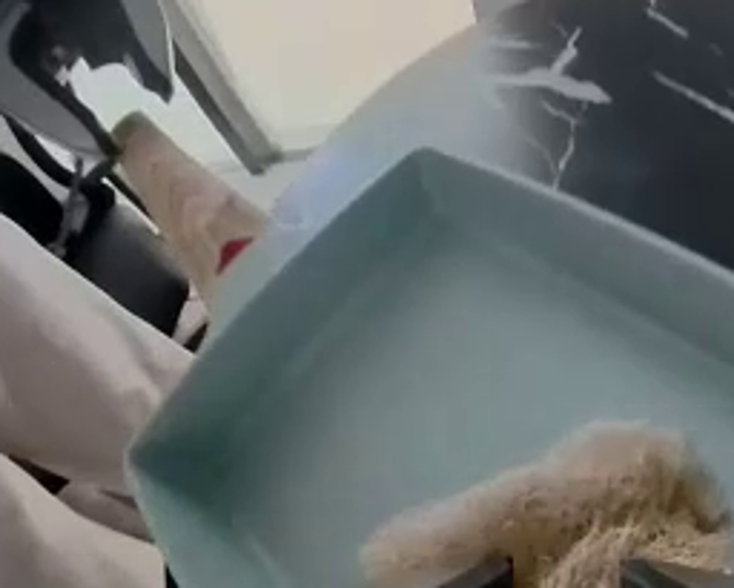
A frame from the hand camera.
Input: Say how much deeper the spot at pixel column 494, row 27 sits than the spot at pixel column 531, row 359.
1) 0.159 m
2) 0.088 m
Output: 1
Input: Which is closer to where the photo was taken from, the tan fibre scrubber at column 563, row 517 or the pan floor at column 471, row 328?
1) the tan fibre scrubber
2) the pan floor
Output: 1
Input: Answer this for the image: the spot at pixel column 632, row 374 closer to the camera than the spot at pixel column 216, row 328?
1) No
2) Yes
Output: 2
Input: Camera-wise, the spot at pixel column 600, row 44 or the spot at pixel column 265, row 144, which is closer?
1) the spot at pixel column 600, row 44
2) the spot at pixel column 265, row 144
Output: 1
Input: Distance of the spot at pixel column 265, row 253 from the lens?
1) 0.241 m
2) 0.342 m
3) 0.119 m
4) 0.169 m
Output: 4
